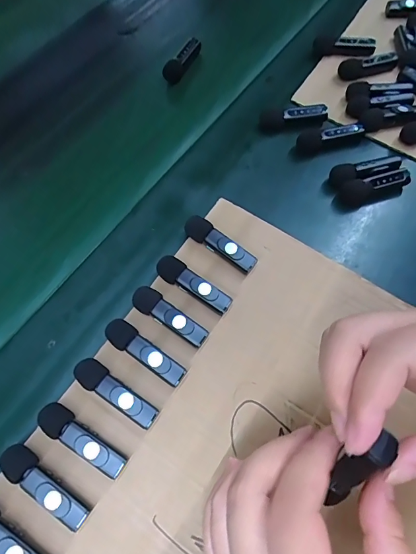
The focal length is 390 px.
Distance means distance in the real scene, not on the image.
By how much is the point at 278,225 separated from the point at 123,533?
252 mm

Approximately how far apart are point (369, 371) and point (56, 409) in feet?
0.660

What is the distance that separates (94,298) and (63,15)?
62.3cm

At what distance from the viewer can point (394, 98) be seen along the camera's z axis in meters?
0.377

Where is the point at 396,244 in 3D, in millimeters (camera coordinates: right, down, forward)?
(162, -28, 334)

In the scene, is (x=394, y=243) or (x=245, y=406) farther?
(x=394, y=243)

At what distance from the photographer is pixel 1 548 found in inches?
8.88

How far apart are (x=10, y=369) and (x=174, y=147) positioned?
0.824 feet

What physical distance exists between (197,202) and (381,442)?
24.3 centimetres

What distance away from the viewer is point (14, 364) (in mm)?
289

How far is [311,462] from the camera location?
166 mm

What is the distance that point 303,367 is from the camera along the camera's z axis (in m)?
0.285

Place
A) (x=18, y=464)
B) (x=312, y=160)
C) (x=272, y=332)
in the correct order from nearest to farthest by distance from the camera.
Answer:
(x=18, y=464) → (x=272, y=332) → (x=312, y=160)

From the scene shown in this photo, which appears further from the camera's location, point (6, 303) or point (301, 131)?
point (301, 131)

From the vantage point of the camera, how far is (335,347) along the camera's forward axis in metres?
0.180

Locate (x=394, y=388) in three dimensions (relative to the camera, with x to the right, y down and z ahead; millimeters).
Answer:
(75, 45, 157)

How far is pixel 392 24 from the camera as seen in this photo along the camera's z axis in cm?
44.5

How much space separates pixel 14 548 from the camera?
0.226m

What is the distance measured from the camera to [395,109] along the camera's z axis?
0.373 m

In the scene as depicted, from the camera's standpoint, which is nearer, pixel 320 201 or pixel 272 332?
pixel 272 332

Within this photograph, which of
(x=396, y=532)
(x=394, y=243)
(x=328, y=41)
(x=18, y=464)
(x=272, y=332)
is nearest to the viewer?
(x=396, y=532)

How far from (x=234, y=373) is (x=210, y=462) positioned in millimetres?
61

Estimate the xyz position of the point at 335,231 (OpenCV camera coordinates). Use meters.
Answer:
(0.110, -0.039, 0.338)
